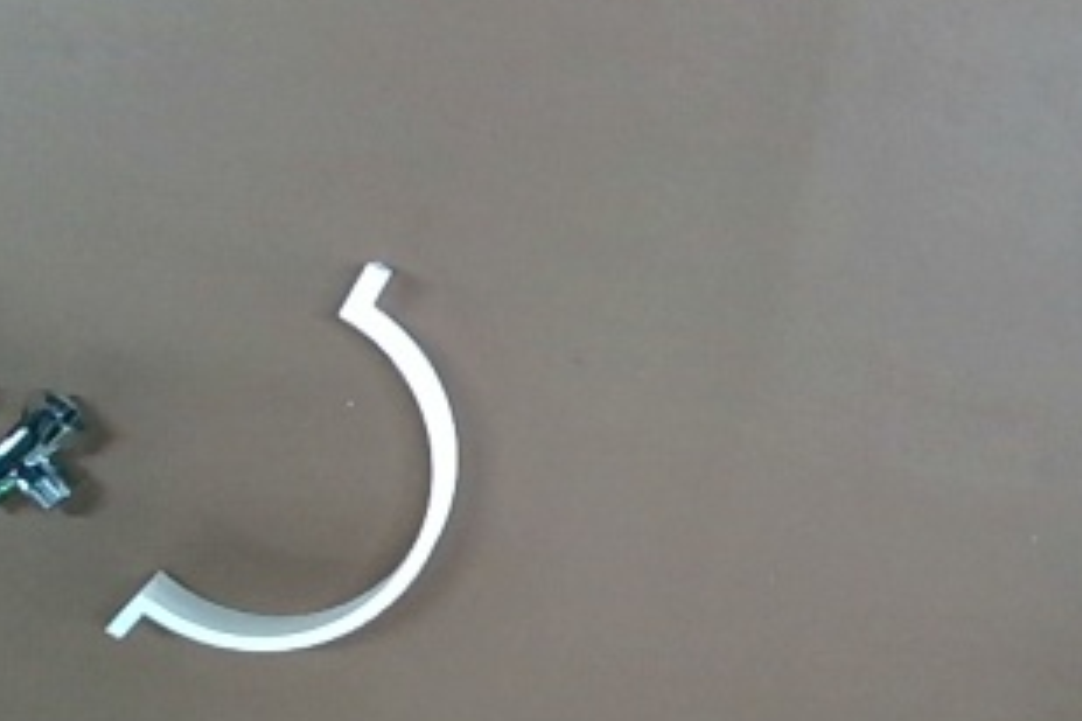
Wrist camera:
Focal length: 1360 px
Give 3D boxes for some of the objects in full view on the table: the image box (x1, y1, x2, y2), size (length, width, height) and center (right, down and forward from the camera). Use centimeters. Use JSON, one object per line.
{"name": "white curved plastic part", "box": [109, 262, 459, 654], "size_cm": [18.8, 9.4, 1.7], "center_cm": [-8.9, 6.1, 59.4]}

